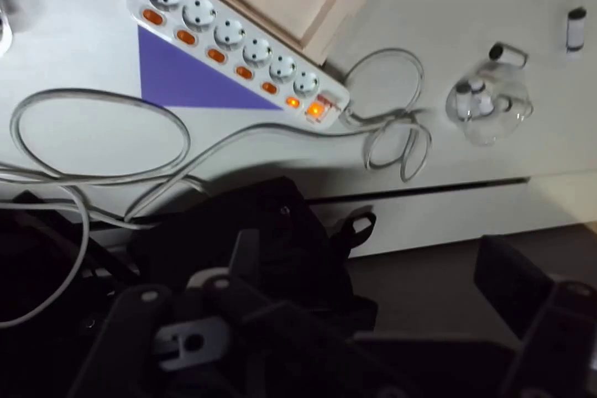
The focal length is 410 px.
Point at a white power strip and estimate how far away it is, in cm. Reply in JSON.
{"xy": [199, 25], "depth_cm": 49.8}
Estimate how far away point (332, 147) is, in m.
0.694
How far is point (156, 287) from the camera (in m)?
0.109
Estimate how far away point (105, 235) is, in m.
0.658
